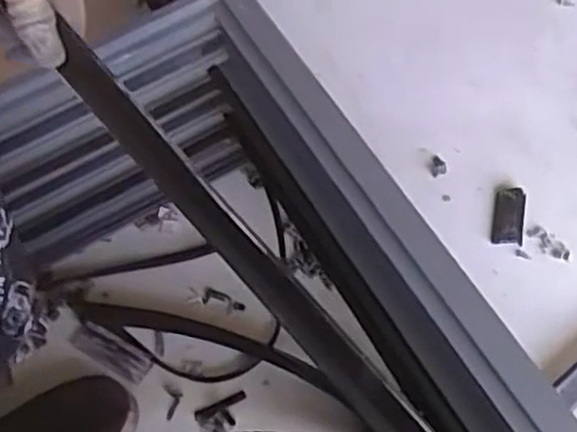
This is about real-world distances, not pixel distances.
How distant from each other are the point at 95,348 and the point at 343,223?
0.328m

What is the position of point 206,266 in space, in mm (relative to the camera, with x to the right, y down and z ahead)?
(-85, 56, 793)

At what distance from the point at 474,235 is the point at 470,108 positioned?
0.174m

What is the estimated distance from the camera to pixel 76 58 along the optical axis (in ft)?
1.692

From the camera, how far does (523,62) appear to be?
2.923ft

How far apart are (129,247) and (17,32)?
1.250 ft

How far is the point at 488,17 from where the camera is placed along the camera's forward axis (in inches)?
36.37

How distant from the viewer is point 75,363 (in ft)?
2.608

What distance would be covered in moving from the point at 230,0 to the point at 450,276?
33.6 cm

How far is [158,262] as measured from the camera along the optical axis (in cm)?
81.5

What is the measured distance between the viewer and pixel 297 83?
2.042 ft

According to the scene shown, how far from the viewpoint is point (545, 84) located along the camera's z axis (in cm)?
86.4

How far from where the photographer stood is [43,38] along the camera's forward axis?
0.517 meters

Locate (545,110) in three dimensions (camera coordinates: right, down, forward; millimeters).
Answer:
(301, -122, 843)

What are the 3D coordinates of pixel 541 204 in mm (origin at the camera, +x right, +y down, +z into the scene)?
(278, -13, 783)

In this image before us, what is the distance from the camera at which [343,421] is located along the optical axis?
67.3 cm
